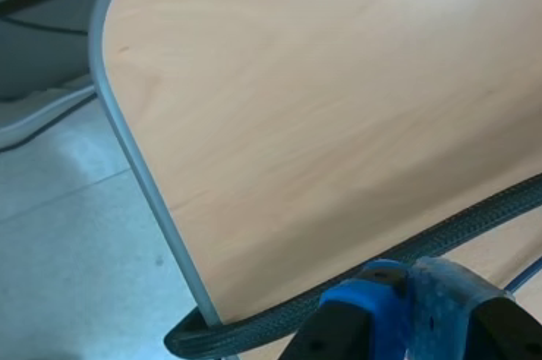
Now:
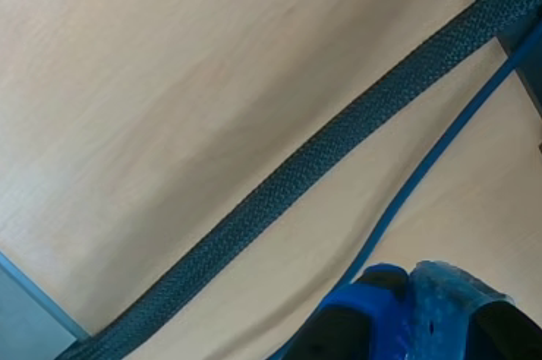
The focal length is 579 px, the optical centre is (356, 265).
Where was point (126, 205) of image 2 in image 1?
[299, 213]
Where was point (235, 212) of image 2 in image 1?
[405, 243]
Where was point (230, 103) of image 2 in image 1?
[417, 151]
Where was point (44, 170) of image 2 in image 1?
[242, 164]
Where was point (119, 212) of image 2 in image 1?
[290, 218]
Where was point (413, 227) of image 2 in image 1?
[532, 299]
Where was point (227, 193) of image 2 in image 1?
[388, 227]
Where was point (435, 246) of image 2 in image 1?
out of view
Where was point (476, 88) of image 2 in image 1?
out of view
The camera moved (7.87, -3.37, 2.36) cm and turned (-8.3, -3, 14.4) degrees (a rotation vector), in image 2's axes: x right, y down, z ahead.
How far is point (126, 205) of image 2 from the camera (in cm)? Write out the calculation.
Match in image 1: (299, 213)
Lens distortion: small
With the camera's turn undone = (299, 213) rotated by (8.3, 3, -14.4) degrees = (306, 140)
Disparity in x = 306 - 126 = 180 px
Pixels from centre = 306 - 356 = -50 px
Depth = (focal length * move right - pixels from centre * move ahead) / disparity = (579 * 7.87 - (-50) * 2.36) / 180 = (4556.73 - (-118)) / 180 = 4674.73 / 180 = 26.0 cm
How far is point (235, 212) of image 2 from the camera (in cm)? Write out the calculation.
Match in image 1: (405, 243)
Lens distortion: small
With the camera's turn undone = (405, 243) rotated by (8.3, 3, -14.4) degrees = (419, 143)
Disparity in x = 419 - 235 = 184 px
Pixels from centre = 419 - 356 = 63 px
Depth = (focal length * move right - pixels from centre * move ahead) / disparity = (579 * 7.87 - 63 * 2.36) / 184 = (4556.73 - 148.68) / 184 = 4408.05 / 184 = 24.0 cm
